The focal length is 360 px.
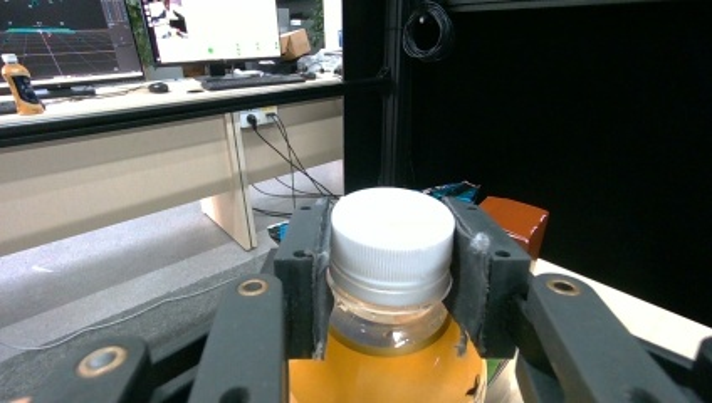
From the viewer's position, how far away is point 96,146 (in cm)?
115.7

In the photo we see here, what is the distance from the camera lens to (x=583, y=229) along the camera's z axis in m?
1.079

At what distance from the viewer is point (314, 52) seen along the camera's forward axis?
1.972 m

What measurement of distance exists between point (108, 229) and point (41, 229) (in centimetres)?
78.2

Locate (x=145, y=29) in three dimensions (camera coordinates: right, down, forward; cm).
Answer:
(-82.1, -67.2, 141.8)

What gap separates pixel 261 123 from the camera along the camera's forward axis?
149.9 cm

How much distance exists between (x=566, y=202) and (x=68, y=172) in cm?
153.7

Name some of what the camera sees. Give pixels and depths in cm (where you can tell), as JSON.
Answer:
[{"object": "bottle", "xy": [382, 370], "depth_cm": 7.5}, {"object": "cap", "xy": [390, 232]}]

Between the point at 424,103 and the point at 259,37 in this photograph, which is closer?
the point at 424,103

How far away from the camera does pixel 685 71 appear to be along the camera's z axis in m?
0.821

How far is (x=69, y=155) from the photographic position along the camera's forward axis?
1.117 metres

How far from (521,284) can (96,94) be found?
1.725 metres

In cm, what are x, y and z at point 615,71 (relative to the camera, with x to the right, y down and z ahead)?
(65.8, -32.6, 91.1)

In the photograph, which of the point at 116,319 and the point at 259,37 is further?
the point at 259,37

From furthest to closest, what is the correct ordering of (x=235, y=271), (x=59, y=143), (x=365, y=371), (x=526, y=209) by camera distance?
(x=235, y=271)
(x=59, y=143)
(x=526, y=209)
(x=365, y=371)

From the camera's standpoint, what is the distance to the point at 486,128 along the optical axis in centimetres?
120.1

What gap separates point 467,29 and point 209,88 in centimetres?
97.4

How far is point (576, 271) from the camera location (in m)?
1.131
